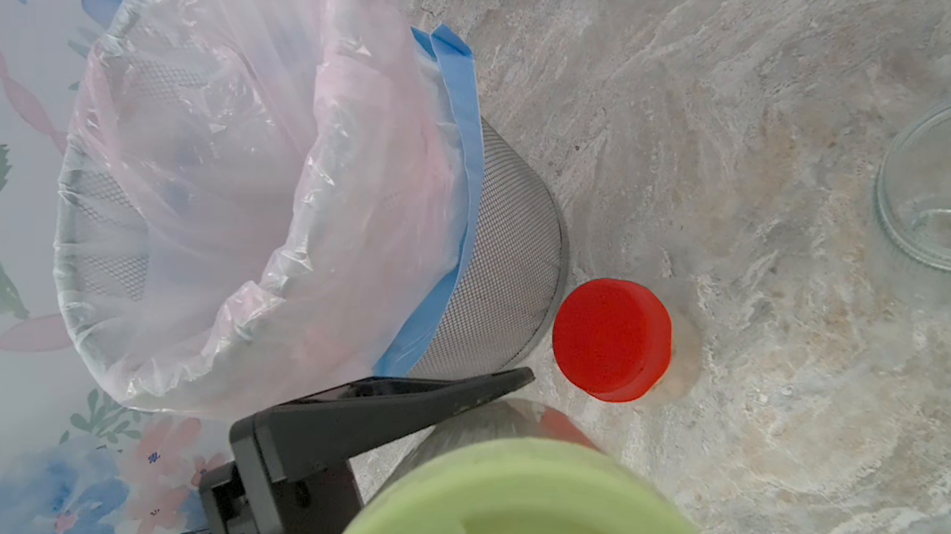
estimated width of the red lid: 72 mm
